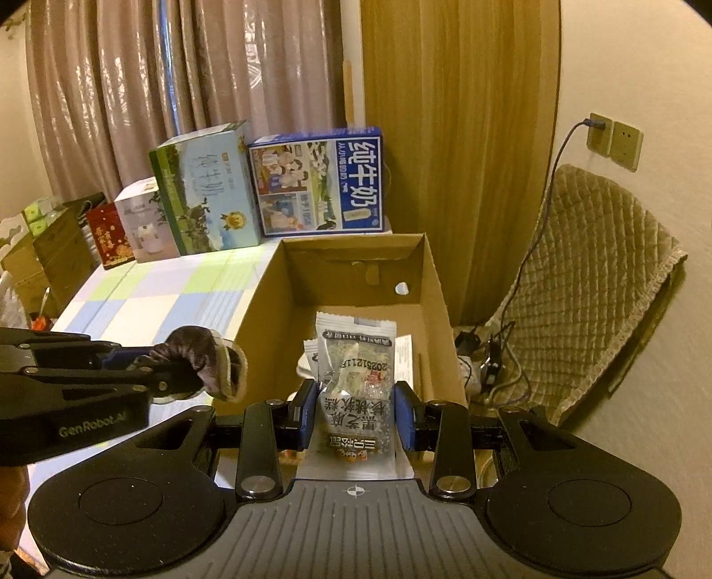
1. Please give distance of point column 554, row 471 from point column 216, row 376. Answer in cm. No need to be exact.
Approx. 16 cm
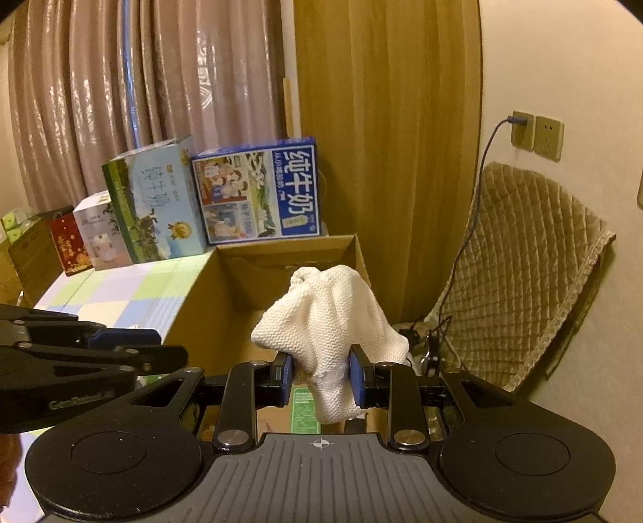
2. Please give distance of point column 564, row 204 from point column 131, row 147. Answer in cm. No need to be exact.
Approx. 175 cm
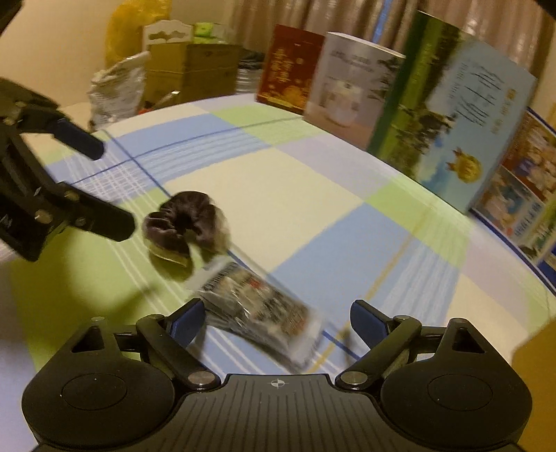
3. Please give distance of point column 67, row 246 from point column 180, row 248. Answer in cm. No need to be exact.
Approx. 9 cm
